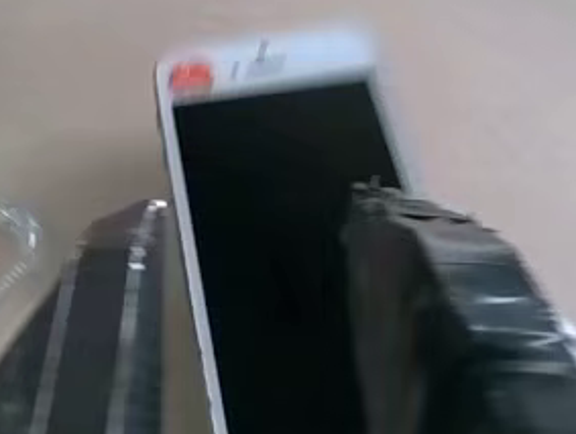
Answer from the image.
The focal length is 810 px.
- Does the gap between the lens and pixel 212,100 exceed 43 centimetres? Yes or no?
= no
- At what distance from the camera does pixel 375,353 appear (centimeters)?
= 9.0
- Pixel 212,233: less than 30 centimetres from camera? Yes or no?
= yes
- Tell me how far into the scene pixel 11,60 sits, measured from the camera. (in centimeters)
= 22.7
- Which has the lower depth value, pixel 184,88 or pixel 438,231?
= pixel 438,231
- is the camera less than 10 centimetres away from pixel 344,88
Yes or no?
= no
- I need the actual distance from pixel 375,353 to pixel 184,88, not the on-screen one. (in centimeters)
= 12.2
